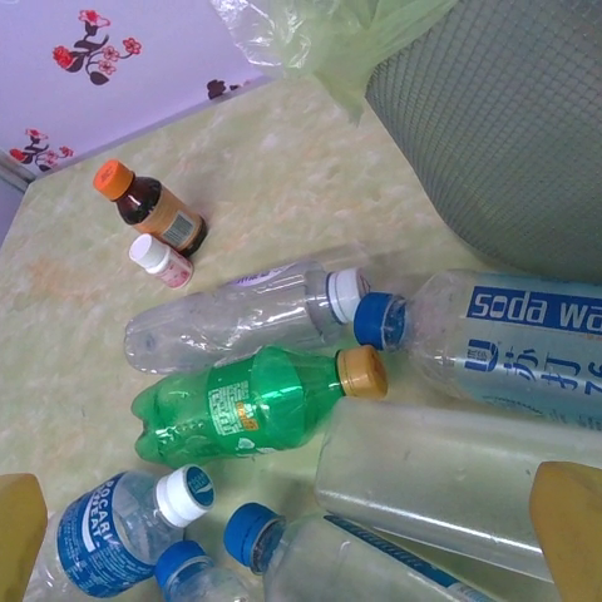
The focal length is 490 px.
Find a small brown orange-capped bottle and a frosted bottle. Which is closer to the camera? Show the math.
Small brown orange-capped bottle: at (149, 207), depth ≈ 39.3 cm
Frosted bottle: at (450, 483), depth ≈ 19.5 cm
Comparison: 19.5 < 39.3
Closer: frosted bottle
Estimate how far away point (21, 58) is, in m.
0.574
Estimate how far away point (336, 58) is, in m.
0.135
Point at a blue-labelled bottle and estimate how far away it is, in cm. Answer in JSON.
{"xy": [319, 557], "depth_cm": 21.4}
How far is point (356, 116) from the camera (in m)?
0.199
